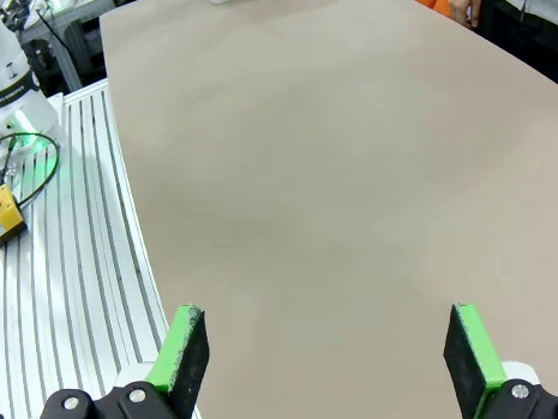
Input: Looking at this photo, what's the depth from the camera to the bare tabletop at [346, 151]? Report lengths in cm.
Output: 48.2 cm
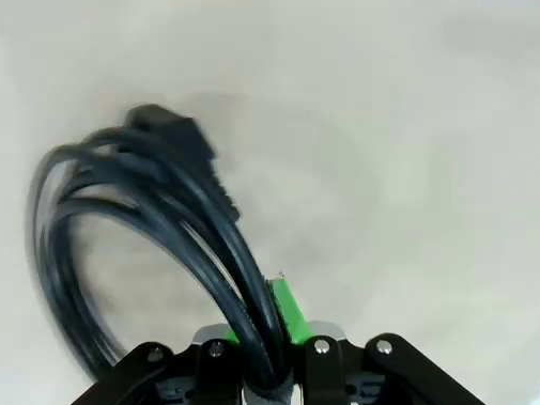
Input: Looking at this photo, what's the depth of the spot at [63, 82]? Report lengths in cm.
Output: 16.0 cm
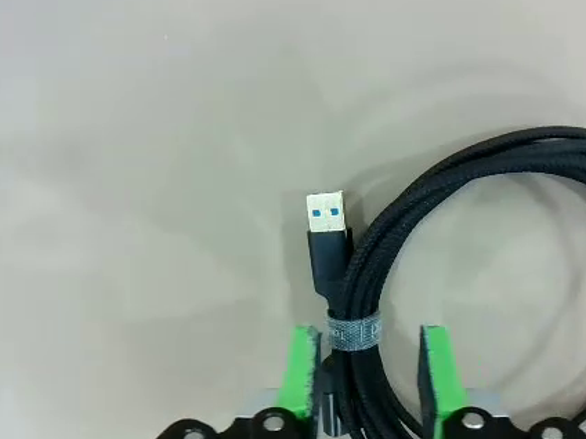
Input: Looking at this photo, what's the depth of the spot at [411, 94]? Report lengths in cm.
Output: 16.4 cm
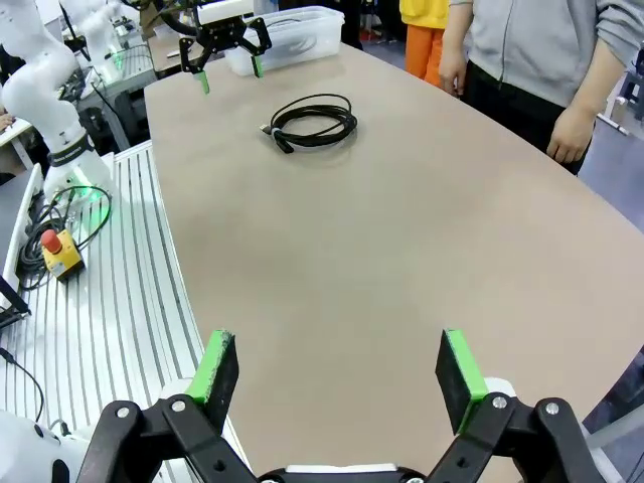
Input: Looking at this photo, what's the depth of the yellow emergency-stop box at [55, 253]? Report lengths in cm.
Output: 60.4 cm
